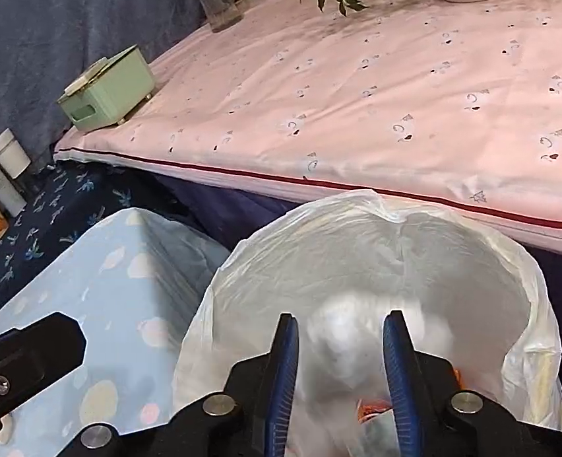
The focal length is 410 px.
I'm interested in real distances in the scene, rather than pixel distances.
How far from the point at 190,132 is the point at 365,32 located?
0.943 ft

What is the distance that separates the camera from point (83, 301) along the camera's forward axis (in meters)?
0.437

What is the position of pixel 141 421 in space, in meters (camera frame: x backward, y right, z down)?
(-0.276, -0.111, 0.145)

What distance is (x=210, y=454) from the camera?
2.65 inches

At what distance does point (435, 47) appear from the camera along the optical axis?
0.418 m

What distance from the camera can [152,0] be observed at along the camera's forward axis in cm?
106.7

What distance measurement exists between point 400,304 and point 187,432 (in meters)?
0.311

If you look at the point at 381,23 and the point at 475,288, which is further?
the point at 381,23

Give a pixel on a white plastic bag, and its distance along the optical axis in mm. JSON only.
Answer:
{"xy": [371, 232], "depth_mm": 311}

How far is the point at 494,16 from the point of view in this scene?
419 mm

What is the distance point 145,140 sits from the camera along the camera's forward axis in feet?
1.902

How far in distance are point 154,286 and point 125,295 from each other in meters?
0.033

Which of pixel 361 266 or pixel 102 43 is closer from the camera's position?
pixel 361 266

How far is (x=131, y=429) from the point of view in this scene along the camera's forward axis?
27.5cm

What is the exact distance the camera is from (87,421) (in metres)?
0.302

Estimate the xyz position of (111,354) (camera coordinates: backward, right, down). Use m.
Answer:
(-0.348, -0.162, 0.116)

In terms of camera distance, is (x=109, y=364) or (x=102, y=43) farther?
(x=102, y=43)

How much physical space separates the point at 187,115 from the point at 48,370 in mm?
525
